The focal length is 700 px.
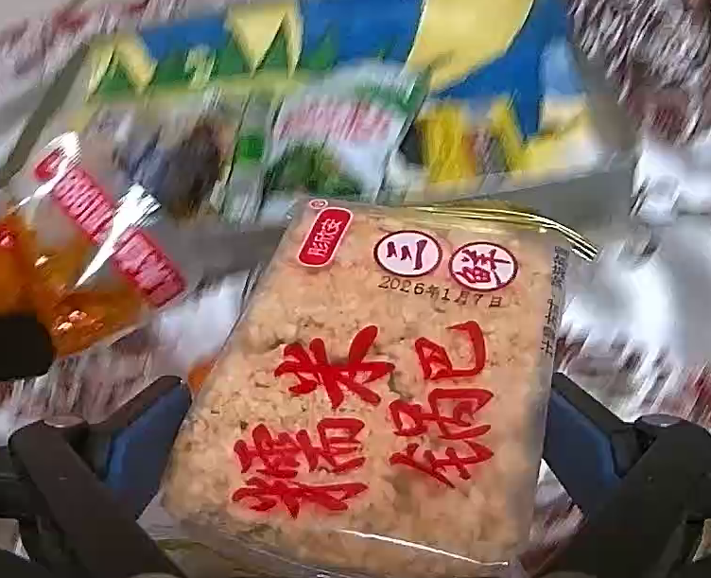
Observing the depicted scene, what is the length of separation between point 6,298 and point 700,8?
0.400 meters

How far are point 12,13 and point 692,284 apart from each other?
2.351ft

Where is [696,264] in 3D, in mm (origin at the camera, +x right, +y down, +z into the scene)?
(144, -8, 275)

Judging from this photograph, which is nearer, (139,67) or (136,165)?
(136,165)

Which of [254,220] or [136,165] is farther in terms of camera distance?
[136,165]

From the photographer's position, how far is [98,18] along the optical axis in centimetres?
65.9

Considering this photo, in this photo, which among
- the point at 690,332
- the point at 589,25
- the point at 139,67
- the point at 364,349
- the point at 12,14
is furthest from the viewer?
the point at 12,14

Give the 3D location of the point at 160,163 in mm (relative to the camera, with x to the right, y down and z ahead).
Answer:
(-109, -69, 379)

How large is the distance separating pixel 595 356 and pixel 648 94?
19.7 cm

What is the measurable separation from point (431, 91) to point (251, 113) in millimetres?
114

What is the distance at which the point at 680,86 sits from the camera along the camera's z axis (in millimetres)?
362

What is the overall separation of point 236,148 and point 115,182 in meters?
0.185

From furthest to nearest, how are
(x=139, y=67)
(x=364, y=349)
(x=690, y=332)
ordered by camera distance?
(x=139, y=67) → (x=690, y=332) → (x=364, y=349)

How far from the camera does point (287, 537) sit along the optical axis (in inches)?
4.12

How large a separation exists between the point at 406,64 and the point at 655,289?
0.260m

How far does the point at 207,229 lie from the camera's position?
13.09 inches

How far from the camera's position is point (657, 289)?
0.892 feet

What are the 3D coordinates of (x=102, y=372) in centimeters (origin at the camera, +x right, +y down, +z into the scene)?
(-12.3, 4.2, 32.8)

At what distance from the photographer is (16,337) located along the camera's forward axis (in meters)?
0.177

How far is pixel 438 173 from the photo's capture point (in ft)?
1.206

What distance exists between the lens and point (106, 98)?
0.508m

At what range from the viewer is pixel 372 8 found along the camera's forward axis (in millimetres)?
498
